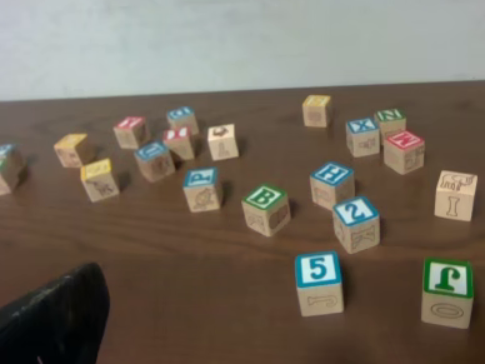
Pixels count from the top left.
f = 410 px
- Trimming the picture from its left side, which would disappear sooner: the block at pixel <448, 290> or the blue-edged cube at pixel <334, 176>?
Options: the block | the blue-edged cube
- the blue-edged cube
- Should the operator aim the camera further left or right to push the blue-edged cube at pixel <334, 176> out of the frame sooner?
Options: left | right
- left
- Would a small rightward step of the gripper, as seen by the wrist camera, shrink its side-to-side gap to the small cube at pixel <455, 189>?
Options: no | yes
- yes
